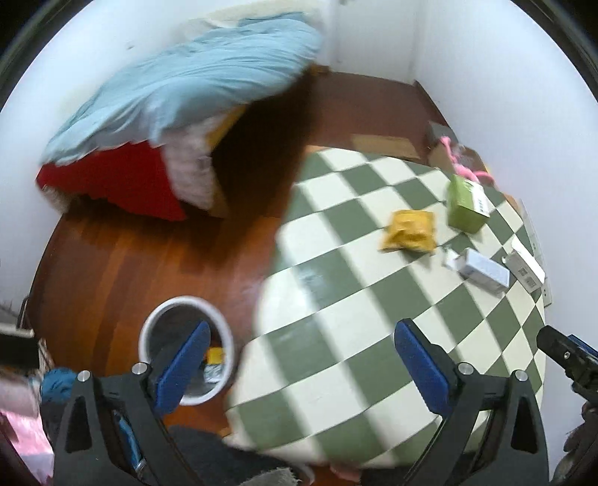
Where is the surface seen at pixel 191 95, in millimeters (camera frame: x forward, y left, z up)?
(403, 262, 376)

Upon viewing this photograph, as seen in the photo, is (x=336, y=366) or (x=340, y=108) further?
(x=340, y=108)

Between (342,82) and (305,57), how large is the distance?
883 mm

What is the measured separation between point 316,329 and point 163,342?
17.24 inches

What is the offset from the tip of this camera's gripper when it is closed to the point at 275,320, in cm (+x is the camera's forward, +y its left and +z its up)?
(15.6, 3.3, -5.2)

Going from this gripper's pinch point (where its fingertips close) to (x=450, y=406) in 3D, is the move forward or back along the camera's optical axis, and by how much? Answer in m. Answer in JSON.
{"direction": "back", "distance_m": 0.078}

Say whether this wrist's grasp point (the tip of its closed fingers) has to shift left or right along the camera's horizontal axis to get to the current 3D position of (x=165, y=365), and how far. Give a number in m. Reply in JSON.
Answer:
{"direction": "left", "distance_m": 0.051}

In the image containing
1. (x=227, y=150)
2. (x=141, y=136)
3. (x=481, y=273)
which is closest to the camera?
(x=481, y=273)

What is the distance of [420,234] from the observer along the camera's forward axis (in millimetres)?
294

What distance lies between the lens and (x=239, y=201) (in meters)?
0.936

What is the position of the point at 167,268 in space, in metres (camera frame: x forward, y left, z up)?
(0.797, 0.528, -0.059)

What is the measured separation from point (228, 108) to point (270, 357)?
2.118 feet

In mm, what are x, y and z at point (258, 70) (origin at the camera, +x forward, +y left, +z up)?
(596, 148, 634)

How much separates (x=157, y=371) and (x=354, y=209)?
1.163 ft

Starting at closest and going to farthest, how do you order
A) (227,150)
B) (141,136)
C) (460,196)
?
(460,196) < (141,136) < (227,150)

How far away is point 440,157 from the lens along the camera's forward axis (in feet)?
2.835

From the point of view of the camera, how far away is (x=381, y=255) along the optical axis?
32.5cm

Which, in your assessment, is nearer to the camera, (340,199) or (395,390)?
(395,390)

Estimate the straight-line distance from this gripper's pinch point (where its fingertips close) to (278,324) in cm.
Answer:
16.6

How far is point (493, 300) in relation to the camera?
10.85 inches

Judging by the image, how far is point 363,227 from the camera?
0.350m

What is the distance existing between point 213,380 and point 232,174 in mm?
888

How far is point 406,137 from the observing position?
1174 mm

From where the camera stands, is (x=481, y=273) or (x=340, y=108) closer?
(x=481, y=273)

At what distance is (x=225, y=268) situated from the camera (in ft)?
2.592

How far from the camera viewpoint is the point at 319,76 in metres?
1.730

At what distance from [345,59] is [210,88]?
2.068 metres
